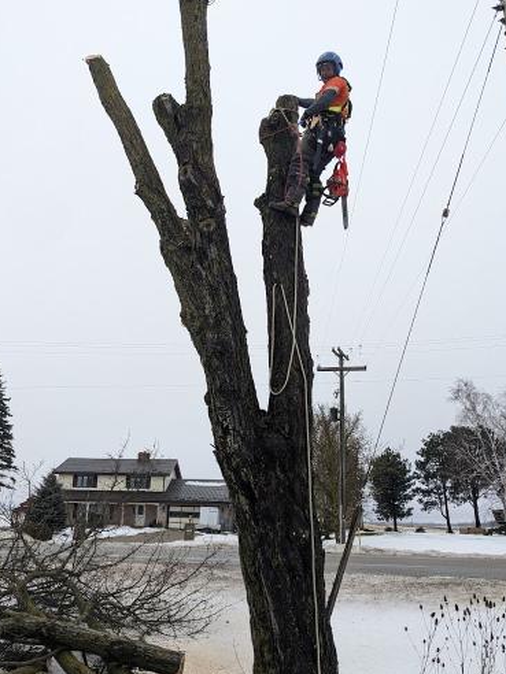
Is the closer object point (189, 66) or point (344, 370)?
point (189, 66)

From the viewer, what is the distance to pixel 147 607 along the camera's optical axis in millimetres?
6817

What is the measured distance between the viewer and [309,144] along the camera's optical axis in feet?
16.4

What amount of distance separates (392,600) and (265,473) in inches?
333

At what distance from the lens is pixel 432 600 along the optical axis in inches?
444

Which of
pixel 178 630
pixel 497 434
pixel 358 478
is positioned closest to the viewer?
pixel 178 630

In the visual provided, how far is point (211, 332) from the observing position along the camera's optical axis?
4127 mm

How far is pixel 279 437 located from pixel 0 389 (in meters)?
38.6

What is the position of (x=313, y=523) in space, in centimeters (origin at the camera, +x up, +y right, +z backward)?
(-109, 35, -394)

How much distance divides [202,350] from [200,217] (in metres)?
0.85

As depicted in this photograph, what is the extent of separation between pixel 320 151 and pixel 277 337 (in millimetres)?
1621

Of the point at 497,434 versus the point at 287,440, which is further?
the point at 497,434

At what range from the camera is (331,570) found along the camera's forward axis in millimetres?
14906

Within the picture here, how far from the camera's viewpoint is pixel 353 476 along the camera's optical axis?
33.1 meters

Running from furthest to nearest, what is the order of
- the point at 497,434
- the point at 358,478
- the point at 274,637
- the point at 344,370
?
the point at 497,434 → the point at 358,478 → the point at 344,370 → the point at 274,637

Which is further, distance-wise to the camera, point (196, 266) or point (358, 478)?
point (358, 478)

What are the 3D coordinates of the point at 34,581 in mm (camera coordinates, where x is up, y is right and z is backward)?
(-2391, -2132, -6519)

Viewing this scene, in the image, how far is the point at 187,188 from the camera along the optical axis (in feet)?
14.0

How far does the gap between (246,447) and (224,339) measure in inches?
26.5

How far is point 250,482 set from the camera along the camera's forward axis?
3.91m

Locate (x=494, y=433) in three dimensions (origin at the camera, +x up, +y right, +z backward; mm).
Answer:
(-5621, 14052, -39484)

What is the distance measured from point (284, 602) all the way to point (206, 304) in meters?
1.81

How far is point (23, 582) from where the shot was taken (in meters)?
5.54
